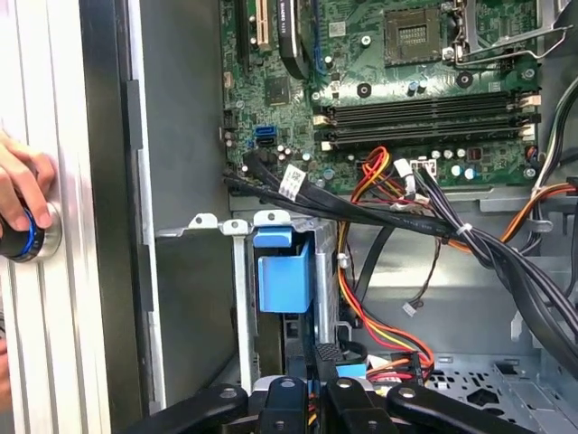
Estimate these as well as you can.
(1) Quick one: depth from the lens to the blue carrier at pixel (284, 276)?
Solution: 16.5 centimetres.
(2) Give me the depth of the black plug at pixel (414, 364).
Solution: 17.9 centimetres.
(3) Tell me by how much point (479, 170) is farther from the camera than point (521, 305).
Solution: 8.5 centimetres.
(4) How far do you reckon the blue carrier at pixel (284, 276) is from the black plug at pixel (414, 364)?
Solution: 8.2 centimetres.
